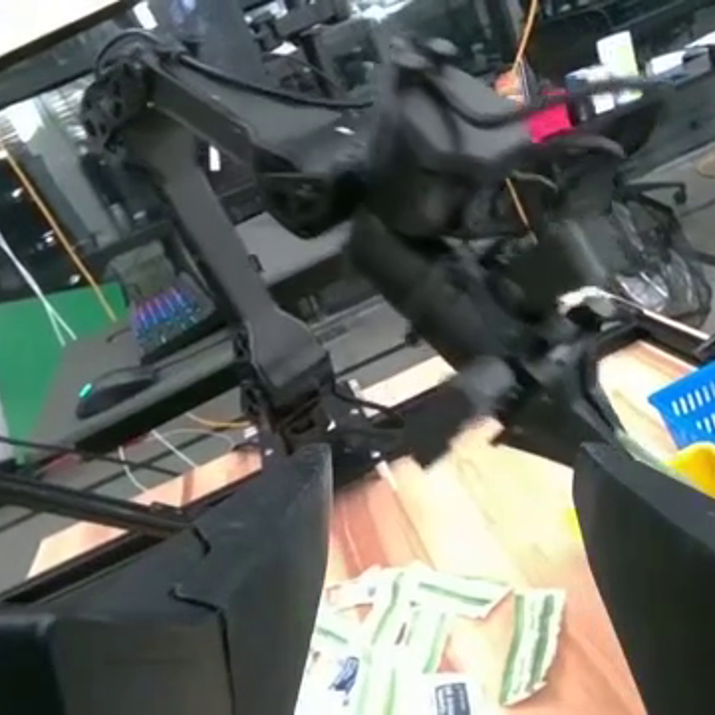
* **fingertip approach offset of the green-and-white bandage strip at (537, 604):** 9.9 inches
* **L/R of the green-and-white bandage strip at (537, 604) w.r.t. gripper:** right
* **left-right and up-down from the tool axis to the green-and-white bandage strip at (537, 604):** right by 3.2 inches, down by 10.0 inches
